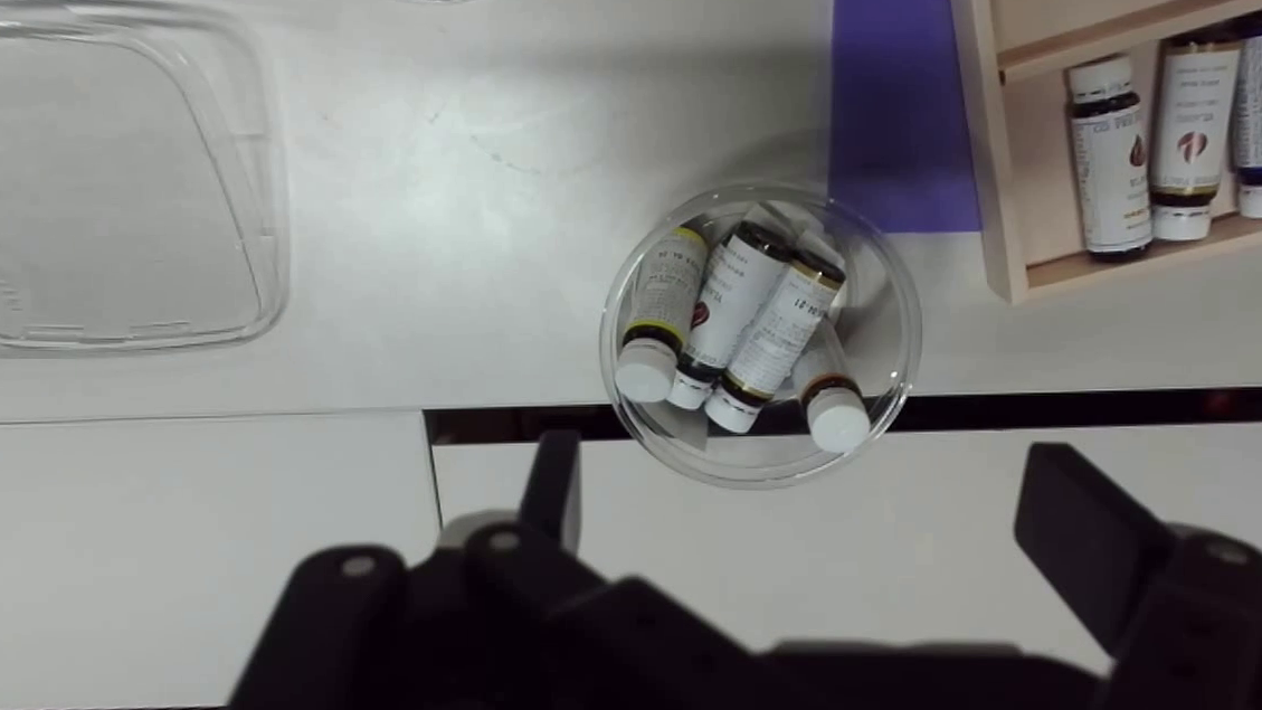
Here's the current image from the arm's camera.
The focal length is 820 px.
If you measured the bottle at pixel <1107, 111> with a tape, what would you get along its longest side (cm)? Around 8 centimeters, longest side.
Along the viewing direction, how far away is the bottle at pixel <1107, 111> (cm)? 32 centimeters, roughly.
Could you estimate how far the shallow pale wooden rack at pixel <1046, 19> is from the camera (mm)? I'd say 323 millimeters.
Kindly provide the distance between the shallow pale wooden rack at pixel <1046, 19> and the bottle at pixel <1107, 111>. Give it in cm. Just about 4 centimeters.
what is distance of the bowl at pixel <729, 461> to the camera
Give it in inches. Maybe 14 inches.
